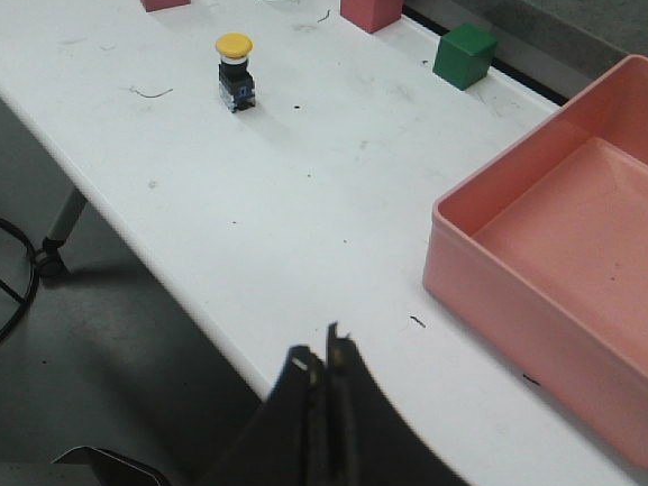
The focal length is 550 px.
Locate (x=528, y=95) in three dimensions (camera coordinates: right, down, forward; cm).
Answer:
(24.1, -17.3, 65.8)

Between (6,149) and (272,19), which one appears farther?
(6,149)

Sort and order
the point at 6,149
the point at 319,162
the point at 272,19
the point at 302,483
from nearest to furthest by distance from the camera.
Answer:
the point at 302,483 < the point at 319,162 < the point at 272,19 < the point at 6,149

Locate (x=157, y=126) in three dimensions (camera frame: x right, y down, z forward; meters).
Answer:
(-0.180, -0.126, 0.595)

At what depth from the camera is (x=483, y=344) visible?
466mm

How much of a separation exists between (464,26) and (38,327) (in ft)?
3.60

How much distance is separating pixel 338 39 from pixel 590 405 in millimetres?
514

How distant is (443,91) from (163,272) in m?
0.39

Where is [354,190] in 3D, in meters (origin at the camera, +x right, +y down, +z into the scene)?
(0.031, -0.054, 0.561)

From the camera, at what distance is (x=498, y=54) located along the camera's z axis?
0.68 metres

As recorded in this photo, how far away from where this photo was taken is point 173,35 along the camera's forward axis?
694 mm

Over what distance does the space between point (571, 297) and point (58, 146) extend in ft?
1.70

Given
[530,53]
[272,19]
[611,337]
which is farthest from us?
[272,19]

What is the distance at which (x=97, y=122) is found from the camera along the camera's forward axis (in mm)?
591

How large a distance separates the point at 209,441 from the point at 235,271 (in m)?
0.75

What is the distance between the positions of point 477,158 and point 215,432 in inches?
32.28

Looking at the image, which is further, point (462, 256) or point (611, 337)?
point (611, 337)

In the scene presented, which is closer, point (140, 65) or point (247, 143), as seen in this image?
point (247, 143)

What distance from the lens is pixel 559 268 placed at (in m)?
0.51

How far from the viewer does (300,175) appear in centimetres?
56.8

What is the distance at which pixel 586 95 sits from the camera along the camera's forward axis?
51.3 centimetres

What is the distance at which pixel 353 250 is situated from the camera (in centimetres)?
51.6

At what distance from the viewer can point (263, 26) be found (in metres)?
0.72
